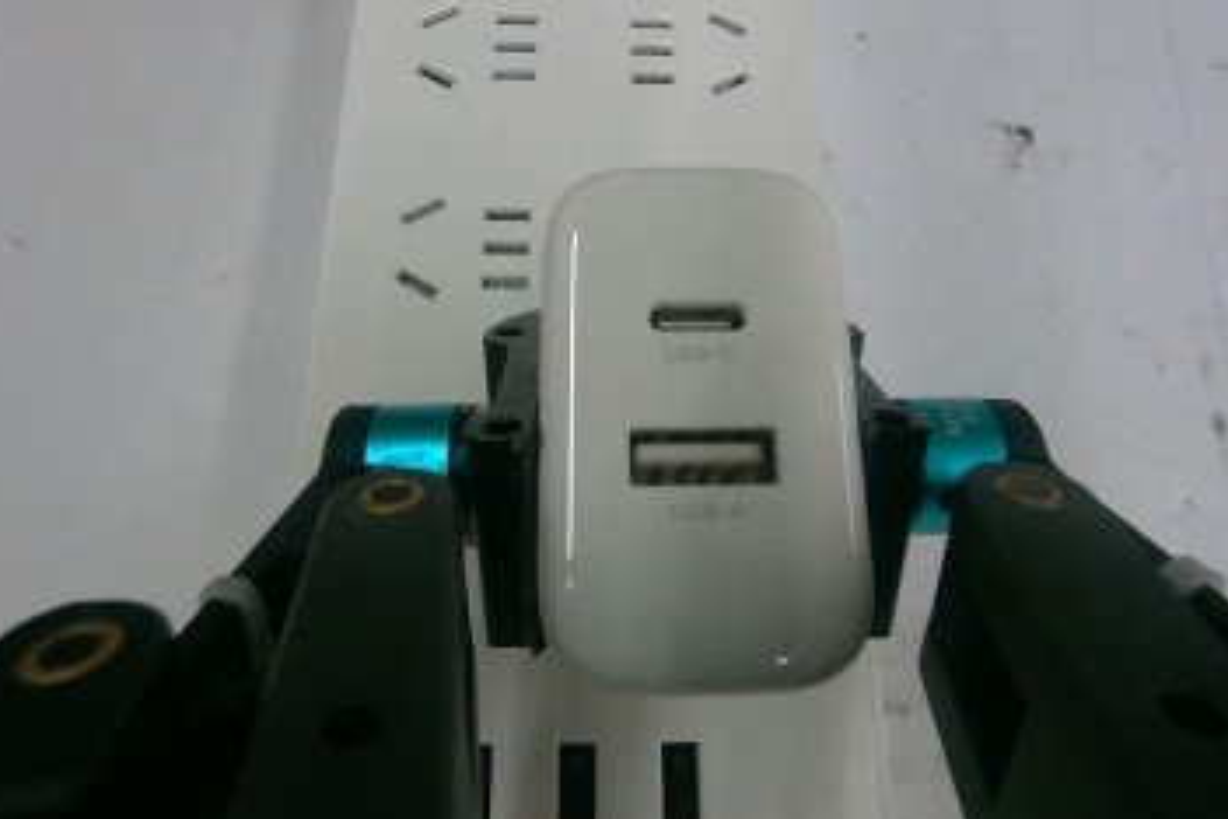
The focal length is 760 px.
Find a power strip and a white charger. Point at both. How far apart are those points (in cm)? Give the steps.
Power strip: pixel (516, 96), depth ≈ 13.7 cm
White charger: pixel (704, 572), depth ≈ 7.6 cm
Offset in the image plane ≈ 7.8 cm
Depth offset = 13.7 − 7.6 = 6.1 cm
Total distance = √(offset in the image plane² + depth offset²) = √(7.8² + 6.1²) = 9.9 cm
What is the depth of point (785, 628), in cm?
7.5
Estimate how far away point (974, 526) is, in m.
0.072
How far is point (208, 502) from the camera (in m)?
0.143
